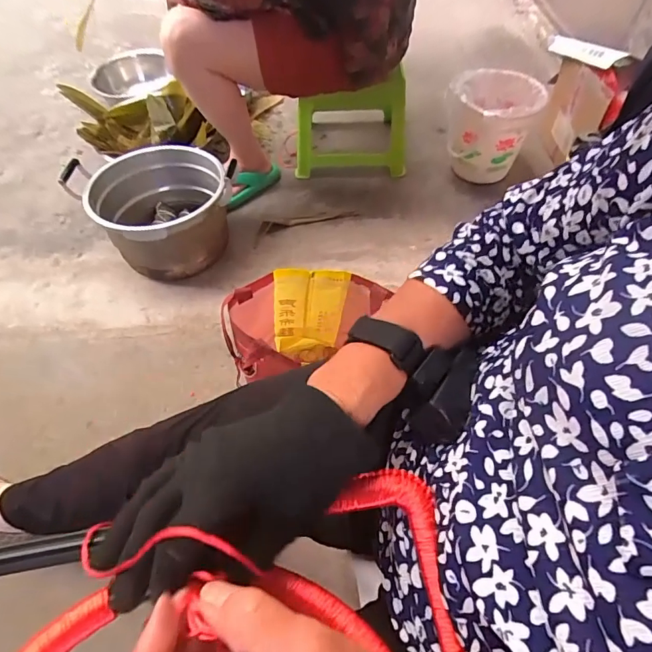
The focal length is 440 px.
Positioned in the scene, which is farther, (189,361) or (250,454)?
(189,361)

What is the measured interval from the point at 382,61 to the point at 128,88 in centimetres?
109.8

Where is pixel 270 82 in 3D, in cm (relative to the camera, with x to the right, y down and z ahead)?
(-12.9, -57.0, 102.0)

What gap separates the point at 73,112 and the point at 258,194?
86.9cm

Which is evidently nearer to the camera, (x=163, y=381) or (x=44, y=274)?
(x=163, y=381)

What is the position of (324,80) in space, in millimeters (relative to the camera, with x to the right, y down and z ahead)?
(-4, -568, 1012)

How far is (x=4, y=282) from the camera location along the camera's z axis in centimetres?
114.2

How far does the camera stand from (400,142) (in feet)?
3.837

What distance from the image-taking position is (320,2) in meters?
0.874

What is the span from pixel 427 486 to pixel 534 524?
0.289 feet

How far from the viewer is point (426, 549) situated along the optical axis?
27.2 cm

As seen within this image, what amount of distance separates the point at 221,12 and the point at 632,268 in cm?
94.5

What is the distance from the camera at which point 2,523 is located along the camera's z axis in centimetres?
69.7

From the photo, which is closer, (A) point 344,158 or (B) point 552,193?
(B) point 552,193

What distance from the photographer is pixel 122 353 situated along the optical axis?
0.983 metres

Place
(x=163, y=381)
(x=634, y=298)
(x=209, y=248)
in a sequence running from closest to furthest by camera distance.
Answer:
(x=634, y=298) < (x=163, y=381) < (x=209, y=248)

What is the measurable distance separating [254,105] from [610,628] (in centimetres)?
158.9

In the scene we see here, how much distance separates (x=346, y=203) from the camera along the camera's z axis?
1.241 metres

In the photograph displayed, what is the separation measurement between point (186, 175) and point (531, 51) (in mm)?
1228

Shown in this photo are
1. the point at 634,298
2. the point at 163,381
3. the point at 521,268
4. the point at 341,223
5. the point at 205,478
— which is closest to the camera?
the point at 634,298

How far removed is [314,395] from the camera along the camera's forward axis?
0.286 m

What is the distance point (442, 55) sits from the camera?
1.417 m

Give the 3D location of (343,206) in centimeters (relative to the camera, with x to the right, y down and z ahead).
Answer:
(5.0, -33.8, 123.6)
